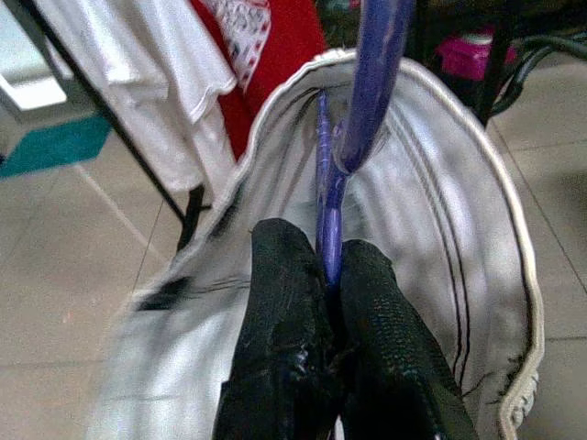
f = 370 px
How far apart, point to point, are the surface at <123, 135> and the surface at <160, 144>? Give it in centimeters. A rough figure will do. 17 cm
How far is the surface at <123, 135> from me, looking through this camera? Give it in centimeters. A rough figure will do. 85 cm
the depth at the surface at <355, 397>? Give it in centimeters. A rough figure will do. 6 cm
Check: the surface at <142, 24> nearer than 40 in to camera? yes
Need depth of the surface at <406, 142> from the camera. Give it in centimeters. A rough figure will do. 13 cm
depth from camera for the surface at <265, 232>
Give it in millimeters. 88 mm
